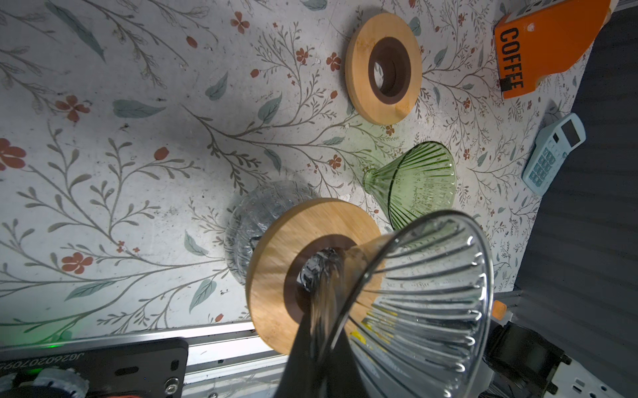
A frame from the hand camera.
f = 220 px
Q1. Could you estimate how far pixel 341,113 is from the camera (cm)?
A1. around 24.8 centimeters

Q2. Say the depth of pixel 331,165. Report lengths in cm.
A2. around 25.5 centimeters

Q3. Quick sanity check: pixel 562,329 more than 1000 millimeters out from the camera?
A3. no

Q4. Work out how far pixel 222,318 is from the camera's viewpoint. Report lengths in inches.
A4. around 9.1 inches

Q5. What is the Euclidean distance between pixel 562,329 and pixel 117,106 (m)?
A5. around 0.929 meters

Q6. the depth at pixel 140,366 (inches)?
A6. around 7.7 inches

